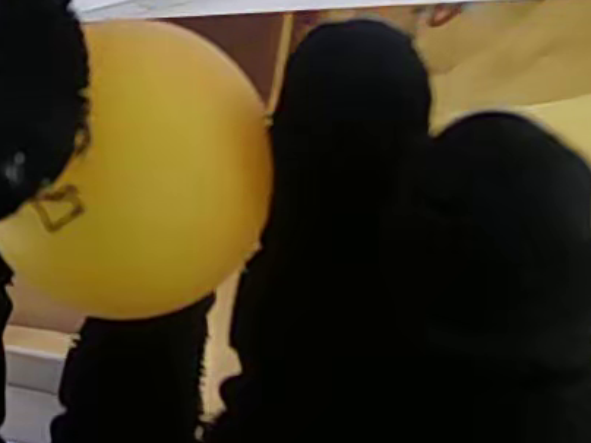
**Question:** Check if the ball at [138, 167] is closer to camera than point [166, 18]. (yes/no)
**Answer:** Yes.

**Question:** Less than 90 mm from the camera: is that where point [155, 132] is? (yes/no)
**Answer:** No.

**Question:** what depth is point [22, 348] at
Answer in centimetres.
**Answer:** I'd say 50.6 cm.

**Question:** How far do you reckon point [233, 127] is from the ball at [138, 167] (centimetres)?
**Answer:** Looks like 1.6 cm.

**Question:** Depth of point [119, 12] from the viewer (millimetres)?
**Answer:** 446 mm from the camera.

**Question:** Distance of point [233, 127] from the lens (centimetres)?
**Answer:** It's about 12.3 cm away.

